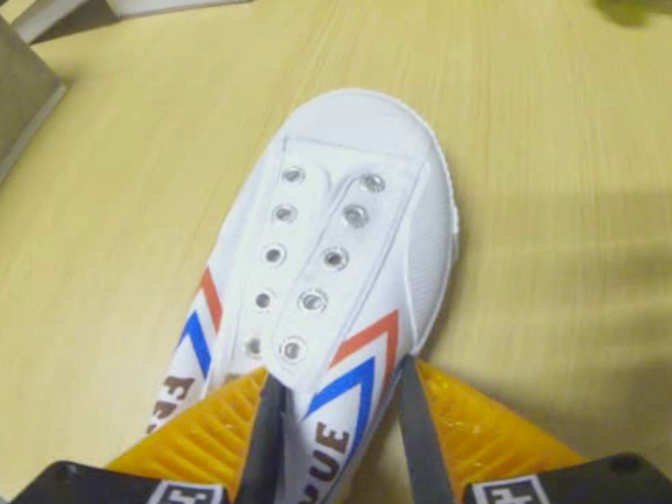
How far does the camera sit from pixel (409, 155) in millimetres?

Seen from the camera, pixel (409, 155) lies at a depth of 166 millimeters.

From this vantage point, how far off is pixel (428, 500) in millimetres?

From the viewpoint of this photo, pixel (428, 500) is 82 millimeters away.

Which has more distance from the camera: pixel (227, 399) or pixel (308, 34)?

Between pixel (308, 34) and pixel (227, 399), the object deeper in the scene is pixel (308, 34).

